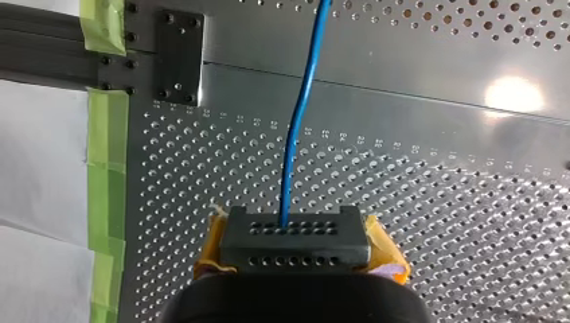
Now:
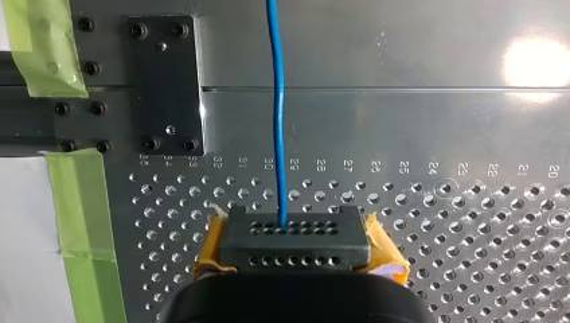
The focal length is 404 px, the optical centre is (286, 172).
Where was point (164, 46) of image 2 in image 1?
[183, 31]
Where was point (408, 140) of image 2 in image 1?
[329, 116]
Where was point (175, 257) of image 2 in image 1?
[167, 175]
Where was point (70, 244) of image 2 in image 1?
[94, 156]
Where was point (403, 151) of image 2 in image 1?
[326, 123]
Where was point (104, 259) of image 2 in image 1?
[116, 169]
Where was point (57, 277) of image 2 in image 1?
[79, 179]
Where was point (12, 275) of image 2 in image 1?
[46, 174]
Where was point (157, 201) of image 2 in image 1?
[161, 134]
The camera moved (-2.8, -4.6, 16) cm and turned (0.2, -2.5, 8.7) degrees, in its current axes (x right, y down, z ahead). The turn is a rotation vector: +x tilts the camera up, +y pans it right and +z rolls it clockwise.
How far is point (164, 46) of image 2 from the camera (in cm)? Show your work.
Same point in image 1: (183, 31)
Lens distortion: small
With the camera's turn undone = (183, 31) rotated by (-0.2, 2.5, -8.7) degrees = (182, 50)
Parallax in x = 182 - 164 = 18 px
Pixels from centre = 182 - 286 = -104 px
Depth = (focal length * move right - pixels from centre * move ahead) / parallax = (404 * (-2.8) - (-104) * 16) / 18 = (-1131.2 - (-1664)) / 18 = 532.8 / 18 = 29.6 cm
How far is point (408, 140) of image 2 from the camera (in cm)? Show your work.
Same point in image 1: (329, 116)
Lens distortion: small
With the camera's turn undone = (329, 116) rotated by (-0.2, 2.5, -8.7) degrees = (338, 110)
Parallax in x = 338 - 408 = -70 px
Pixels from centre = 338 - 286 = 52 px
Depth = (focal length * move right - pixels from centre * move ahead) / parallax = (404 * (-2.8) - 52 * 16) / (-70) = (-1131.2 - 832) / (-70) = -1963.2 / (-70) = 28.0 cm
